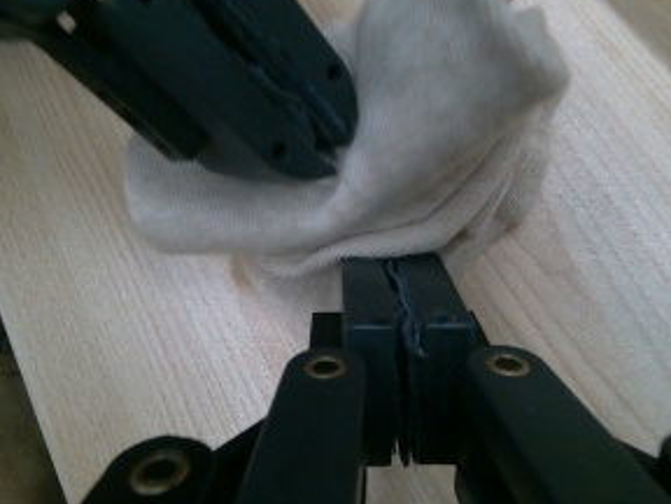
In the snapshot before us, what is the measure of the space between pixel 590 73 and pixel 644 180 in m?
0.028

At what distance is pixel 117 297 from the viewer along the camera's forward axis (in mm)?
126

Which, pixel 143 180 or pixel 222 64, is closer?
pixel 222 64

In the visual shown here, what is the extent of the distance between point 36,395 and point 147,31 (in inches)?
3.97

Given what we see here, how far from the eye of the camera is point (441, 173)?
7.5cm

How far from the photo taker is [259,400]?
0.372 ft

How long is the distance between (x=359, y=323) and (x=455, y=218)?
2.9 centimetres

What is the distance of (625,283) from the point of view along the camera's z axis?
0.342 feet

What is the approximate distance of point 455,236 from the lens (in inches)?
3.63

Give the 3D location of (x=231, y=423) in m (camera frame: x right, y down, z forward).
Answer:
(-0.023, 0.038, 0.113)

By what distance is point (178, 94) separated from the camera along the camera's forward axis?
0.221ft

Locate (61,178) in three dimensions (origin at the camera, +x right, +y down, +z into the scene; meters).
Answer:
(-0.074, -0.020, 0.137)

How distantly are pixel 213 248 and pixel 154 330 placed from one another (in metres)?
0.038

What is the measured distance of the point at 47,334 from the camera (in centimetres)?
12.7

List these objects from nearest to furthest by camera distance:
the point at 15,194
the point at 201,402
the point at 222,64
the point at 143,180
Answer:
the point at 222,64 < the point at 143,180 < the point at 201,402 < the point at 15,194

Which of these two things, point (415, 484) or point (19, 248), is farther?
point (19, 248)

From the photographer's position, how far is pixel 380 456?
0.219ft

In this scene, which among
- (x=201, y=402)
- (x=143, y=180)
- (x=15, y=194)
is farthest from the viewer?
(x=15, y=194)

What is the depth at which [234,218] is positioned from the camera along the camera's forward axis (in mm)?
91

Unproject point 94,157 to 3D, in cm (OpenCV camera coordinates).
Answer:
(-6.5, -2.5, 13.7)

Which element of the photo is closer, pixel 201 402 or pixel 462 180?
pixel 462 180

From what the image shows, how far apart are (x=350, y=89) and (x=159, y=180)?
1.54 inches

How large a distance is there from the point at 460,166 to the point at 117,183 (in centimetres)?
9.5
